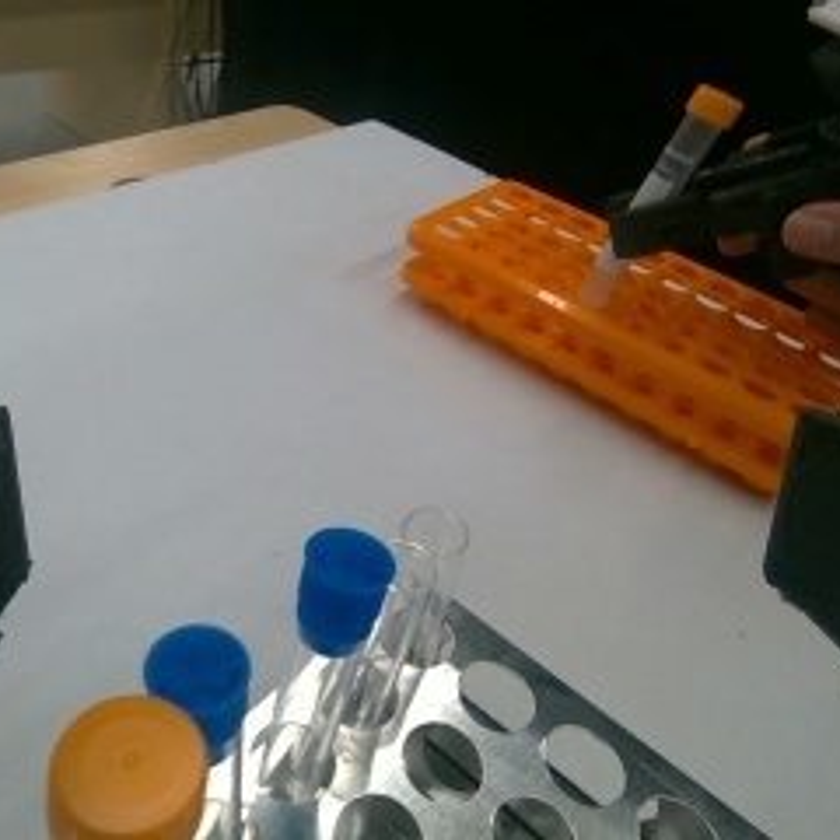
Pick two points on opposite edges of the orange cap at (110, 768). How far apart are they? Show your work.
True span ≈ 1.9 cm
Endpoints: (50, 768), (204, 768)
Span in pixels = 204 - 50 = 154 px
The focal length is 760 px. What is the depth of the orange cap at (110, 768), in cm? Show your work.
Distance = focal length × true span / span in pixels = 760 × 1.9 / 154 = 9.4 cm
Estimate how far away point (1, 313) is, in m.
0.386
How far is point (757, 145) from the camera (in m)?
0.363
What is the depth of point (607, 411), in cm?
40.7
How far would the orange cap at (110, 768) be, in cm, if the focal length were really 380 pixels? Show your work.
Distance = focal length × true span / span in pixels = 380 × 1.9 / 154 = 4.7 cm
